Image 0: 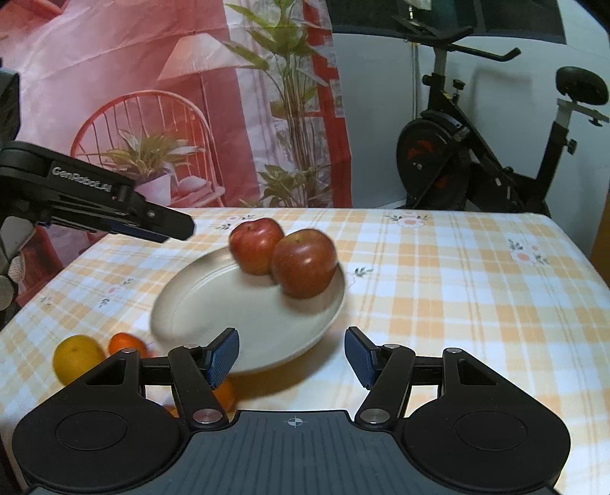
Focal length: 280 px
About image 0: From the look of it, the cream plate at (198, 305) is 29.6 centimeters from the camera.
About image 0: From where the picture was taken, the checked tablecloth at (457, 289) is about 25.2 centimeters away.
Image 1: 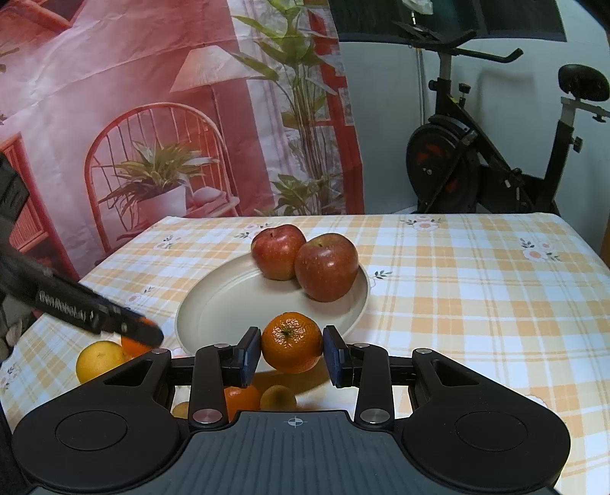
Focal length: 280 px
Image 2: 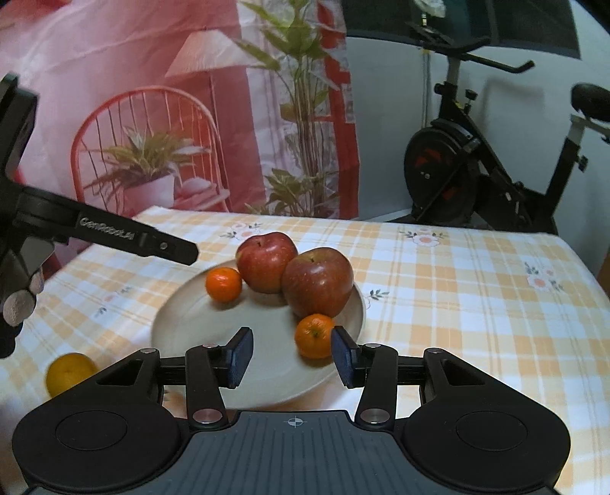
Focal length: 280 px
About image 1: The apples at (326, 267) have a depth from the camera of 25.3 centimeters.
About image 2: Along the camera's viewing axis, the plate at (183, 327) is 26.6 centimeters out.
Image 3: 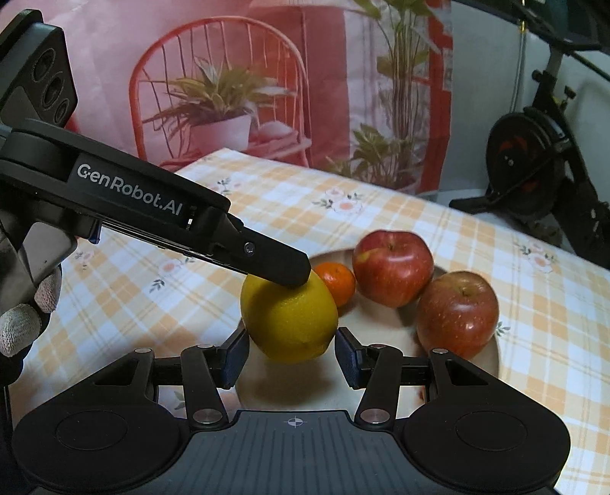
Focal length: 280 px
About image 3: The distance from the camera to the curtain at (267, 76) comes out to 53.3 centimeters.
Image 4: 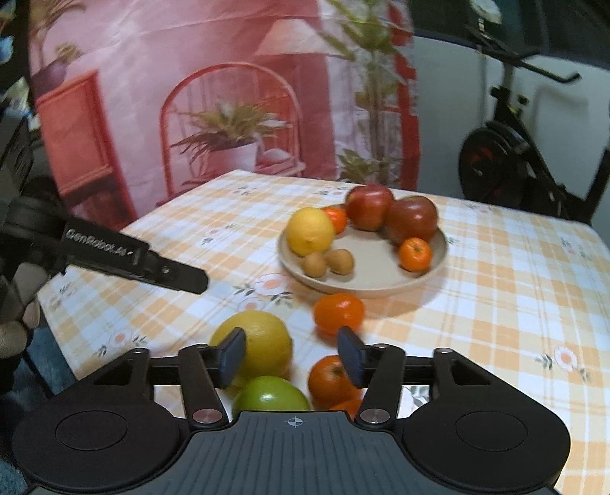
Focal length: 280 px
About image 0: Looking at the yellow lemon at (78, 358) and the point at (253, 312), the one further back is the point at (253, 312).
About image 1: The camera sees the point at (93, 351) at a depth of 20.5 centimeters.
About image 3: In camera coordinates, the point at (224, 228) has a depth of 9.4 centimeters.
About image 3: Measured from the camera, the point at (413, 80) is 62.1 centimeters away.
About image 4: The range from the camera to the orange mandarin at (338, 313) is 21.8 centimeters.
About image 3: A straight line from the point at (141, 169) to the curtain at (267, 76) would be 61.2 centimeters long.
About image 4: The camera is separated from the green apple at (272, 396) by 14.9 centimeters.
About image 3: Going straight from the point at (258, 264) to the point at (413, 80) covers 80.7 centimeters.
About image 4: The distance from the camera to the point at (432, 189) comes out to 144.9 centimeters.
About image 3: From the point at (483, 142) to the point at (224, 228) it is 150.9 centimeters.
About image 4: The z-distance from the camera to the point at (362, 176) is 94.8 centimeters.
